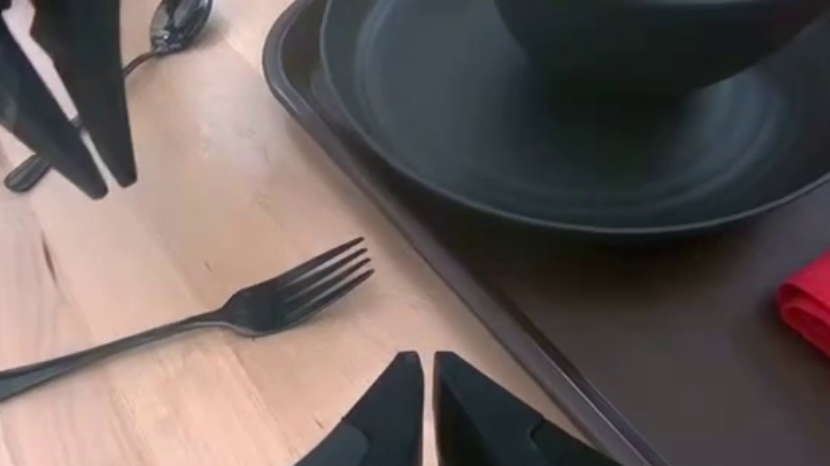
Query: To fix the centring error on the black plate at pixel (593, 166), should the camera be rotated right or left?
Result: right
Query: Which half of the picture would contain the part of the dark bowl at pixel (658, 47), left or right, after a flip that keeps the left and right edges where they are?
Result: right
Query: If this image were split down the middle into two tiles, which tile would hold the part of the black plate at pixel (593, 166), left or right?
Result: right
